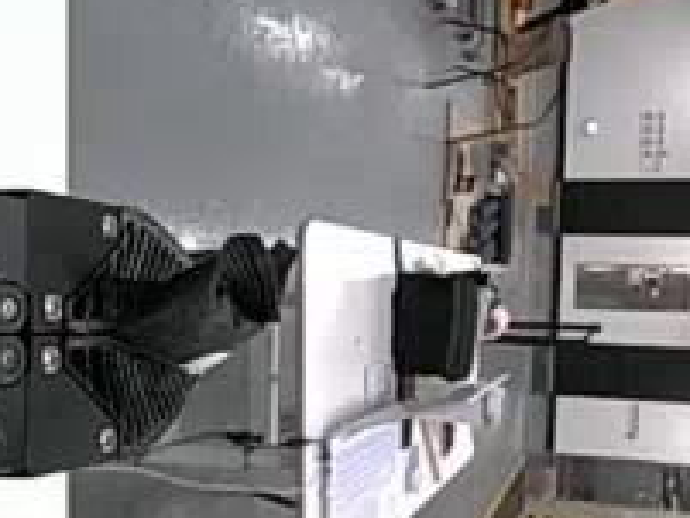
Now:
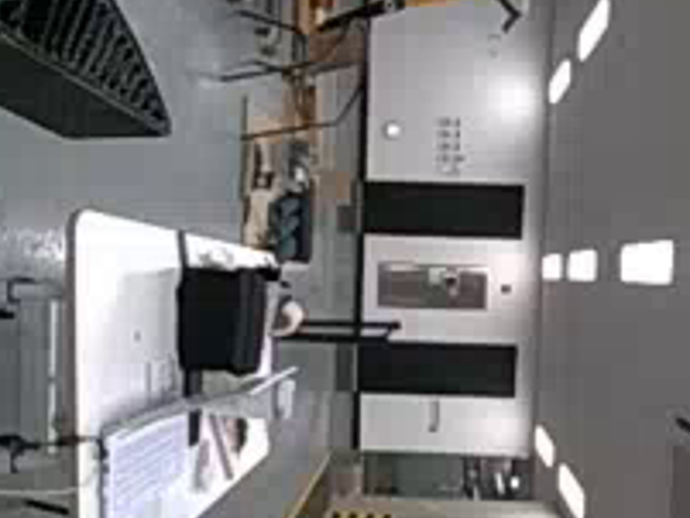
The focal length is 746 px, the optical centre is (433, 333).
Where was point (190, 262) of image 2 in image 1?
[404, 268]
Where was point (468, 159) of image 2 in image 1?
[672, 154]
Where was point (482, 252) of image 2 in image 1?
[687, 251]
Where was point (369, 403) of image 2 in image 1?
[564, 405]
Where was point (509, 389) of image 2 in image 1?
out of view
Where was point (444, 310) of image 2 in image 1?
[644, 311]
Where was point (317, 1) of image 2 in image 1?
[518, 2]
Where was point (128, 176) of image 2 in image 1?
[342, 185]
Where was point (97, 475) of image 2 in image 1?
[320, 476]
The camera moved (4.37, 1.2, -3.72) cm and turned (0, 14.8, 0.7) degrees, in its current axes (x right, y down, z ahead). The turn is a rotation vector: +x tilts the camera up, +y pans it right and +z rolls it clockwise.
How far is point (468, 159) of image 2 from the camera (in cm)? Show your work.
Match in image 1: (672, 154)
Lens distortion: small
Corrected for the turn = (672, 154) rotated by (0, -14.8, -0.7) degrees = (470, 161)
Shift in x = 470 - 468 = 2 px, too small to triangulate
Depth by eye ≈ 845.4 cm
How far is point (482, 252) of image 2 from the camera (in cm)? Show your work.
Match in image 1: (687, 251)
Lens distortion: small
Corrected for the turn = (687, 251) rotated by (0, -14.8, -0.7) degrees = (484, 253)
Shift in x = 484 - 482 = 2 px, too small to triangulate
Depth by eye ≈ 856.1 cm
